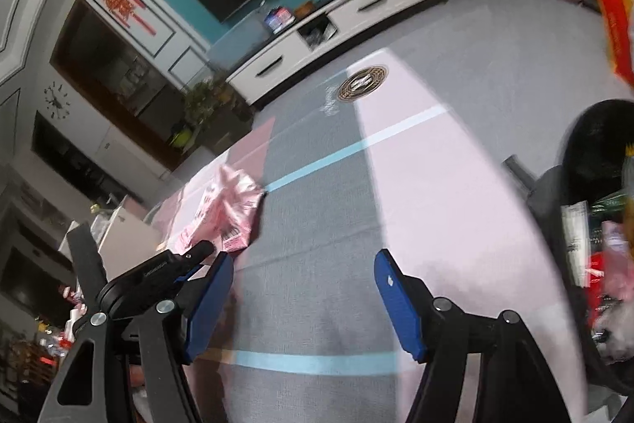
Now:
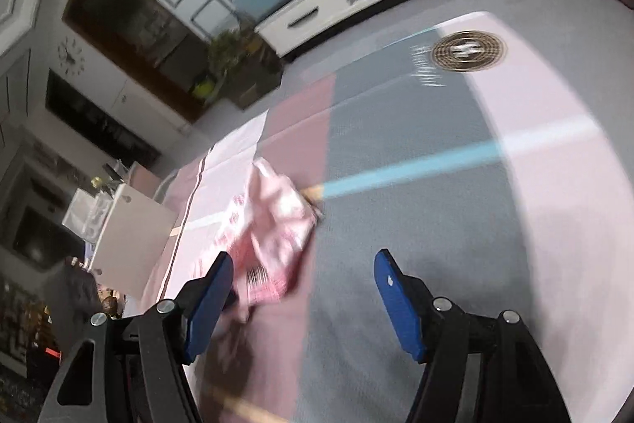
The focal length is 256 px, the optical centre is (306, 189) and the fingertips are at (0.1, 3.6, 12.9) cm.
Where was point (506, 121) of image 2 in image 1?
[372, 126]
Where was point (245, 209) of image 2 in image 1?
[217, 189]
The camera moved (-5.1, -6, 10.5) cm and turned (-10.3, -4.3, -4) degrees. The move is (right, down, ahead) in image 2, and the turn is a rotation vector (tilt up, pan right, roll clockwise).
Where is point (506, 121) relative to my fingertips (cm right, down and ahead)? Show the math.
In image 1: (372, 126)
Lens distortion: too large to triangulate
Depth by eye ~ 14.3 cm
Right of the camera ~ 14.9 cm
Down from the camera ~ -5.1 cm
From the fingertips = (right, down, depth) - fingertips = (14.9, -5.1, 14.3) - (0.1, 3.6, 12.9) = (14.8, -8.7, 1.4) cm
Between the fingers? no
